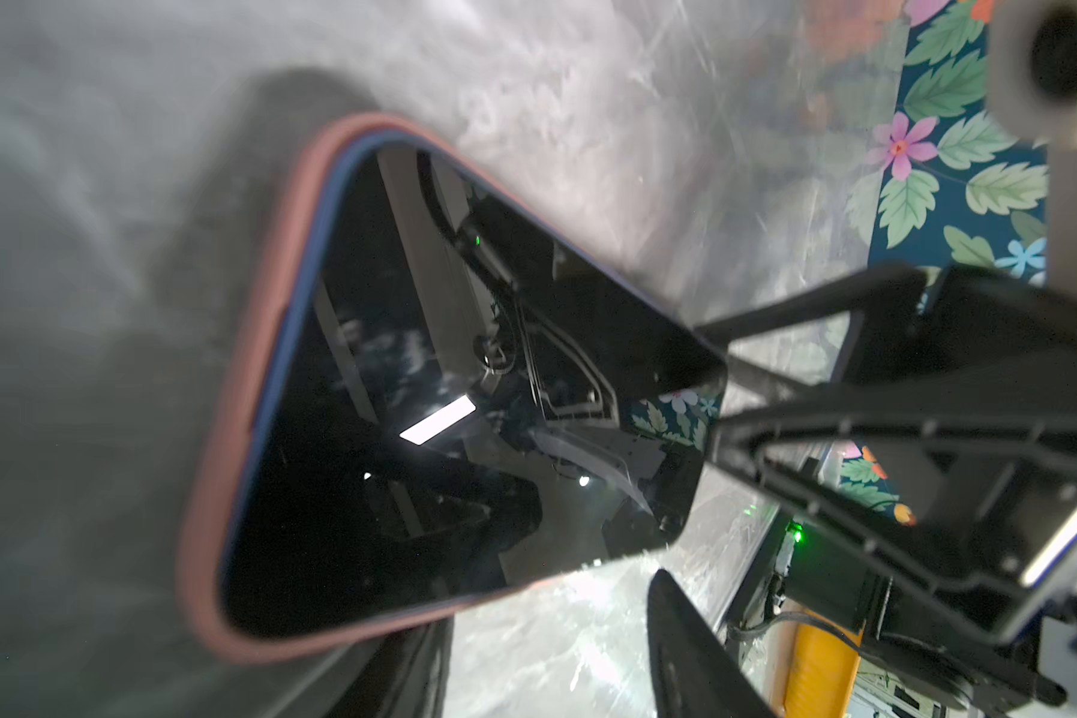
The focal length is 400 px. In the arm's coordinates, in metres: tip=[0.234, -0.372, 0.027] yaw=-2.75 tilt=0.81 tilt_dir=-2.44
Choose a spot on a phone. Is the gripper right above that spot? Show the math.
Phone: pixel (450, 448)
Spot straight below the gripper: (535, 583)
Gap right in the image ≈ -0.020 m
Gap up in the image ≈ 0.038 m
Image right, in the arm's axes = (cos(yaw), sin(yaw)) = (cos(-2.75), sin(-2.75)) = (-0.924, -0.382)
Image up, in the arm's axes = (-sin(yaw), cos(yaw)) = (0.382, -0.924)
Move = gap right × image right + gap up × image up = -0.020 × (-0.924, -0.382) + 0.038 × (0.382, -0.924) = (0.033, -0.027) m
Goal = tip + move = (0.234, -0.372) + (0.033, -0.027) = (0.267, -0.399) m
Length of the move = √(0.033² + (-0.027)²) = 0.043 m
Lined up (within 0.02 m)? 0.043 ≥ 0.02, so no
